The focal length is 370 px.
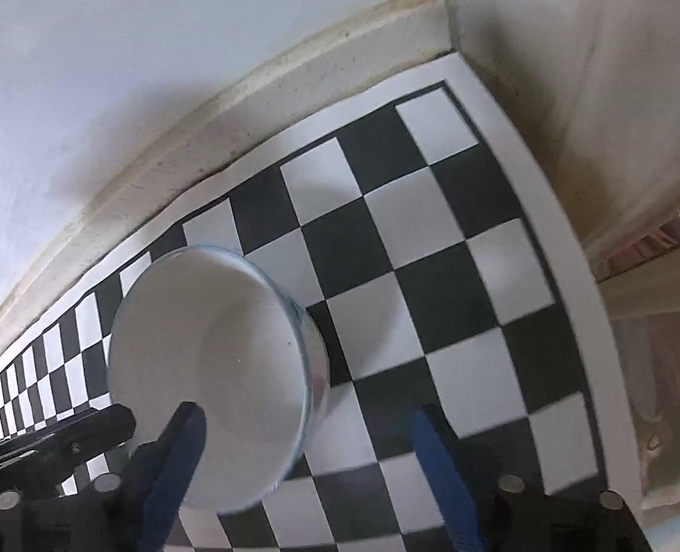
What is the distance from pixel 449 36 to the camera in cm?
16.9

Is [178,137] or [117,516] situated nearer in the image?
[117,516]

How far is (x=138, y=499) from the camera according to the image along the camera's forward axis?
0.200 ft

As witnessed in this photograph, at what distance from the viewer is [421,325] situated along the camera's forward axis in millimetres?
167

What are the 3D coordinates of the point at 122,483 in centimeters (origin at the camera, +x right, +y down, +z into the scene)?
(-4.9, 4.7, 6.4)

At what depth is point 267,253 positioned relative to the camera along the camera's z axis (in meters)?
0.200

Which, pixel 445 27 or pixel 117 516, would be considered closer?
pixel 117 516

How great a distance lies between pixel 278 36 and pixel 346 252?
11.8 centimetres

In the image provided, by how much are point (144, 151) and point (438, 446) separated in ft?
0.716

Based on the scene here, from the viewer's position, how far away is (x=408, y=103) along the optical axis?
0.602 ft

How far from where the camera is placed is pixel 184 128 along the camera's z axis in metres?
0.189

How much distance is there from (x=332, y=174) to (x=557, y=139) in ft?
0.431

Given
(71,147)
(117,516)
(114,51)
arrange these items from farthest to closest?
(71,147), (114,51), (117,516)

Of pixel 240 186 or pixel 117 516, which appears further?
pixel 240 186

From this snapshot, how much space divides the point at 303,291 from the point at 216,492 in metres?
0.107

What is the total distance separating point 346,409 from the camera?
174 mm

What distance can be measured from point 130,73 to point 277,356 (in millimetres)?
166

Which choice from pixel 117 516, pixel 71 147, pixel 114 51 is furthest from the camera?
pixel 71 147

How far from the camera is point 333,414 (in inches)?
6.93

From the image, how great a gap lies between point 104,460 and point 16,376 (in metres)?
0.220

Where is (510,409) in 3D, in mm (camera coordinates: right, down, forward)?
(78, 58, 147)

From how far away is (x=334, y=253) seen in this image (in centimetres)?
18.7

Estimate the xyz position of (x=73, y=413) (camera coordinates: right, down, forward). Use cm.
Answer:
(-24.4, 12.2, 25.8)
